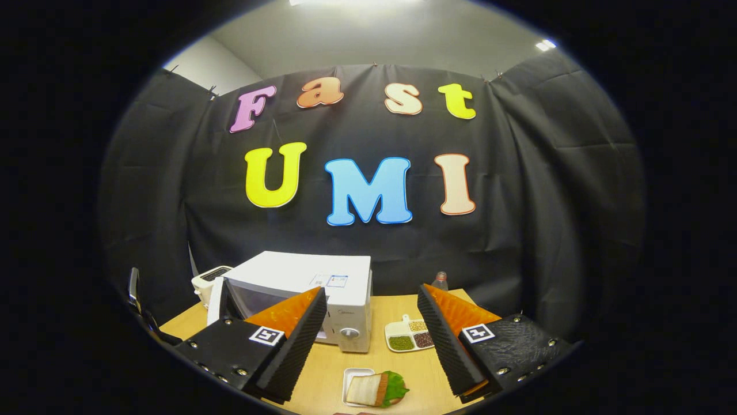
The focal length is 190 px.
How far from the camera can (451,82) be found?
689 mm

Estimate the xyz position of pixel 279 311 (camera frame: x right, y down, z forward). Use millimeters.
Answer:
(-59, 74, 93)

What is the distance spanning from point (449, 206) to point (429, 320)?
69.3cm

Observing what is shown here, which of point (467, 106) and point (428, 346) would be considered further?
point (467, 106)

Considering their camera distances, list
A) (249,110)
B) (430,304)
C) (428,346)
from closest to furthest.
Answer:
1. (430,304)
2. (428,346)
3. (249,110)

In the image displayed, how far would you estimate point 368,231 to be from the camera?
0.727 metres

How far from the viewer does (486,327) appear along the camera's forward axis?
0.059 m

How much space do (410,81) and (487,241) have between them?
958 mm

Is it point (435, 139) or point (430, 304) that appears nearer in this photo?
point (430, 304)

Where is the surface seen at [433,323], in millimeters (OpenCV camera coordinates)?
(41, 82, 92)

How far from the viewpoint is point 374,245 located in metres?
0.729

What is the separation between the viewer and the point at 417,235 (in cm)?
72.9

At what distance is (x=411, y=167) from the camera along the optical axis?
2.361ft

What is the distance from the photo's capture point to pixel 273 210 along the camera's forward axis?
69.7 cm

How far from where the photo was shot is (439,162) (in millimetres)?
717

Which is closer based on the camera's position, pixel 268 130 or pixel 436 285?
pixel 436 285

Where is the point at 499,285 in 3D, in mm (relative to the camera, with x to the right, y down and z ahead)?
(648, 421, 682)

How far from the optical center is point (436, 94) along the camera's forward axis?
0.699 m

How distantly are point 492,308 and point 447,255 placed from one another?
17.91 inches

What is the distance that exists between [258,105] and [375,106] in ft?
1.948

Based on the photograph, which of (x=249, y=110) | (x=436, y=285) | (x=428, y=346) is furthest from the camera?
(x=249, y=110)

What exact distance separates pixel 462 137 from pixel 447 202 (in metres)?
0.360

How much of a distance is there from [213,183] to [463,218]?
119.8 cm
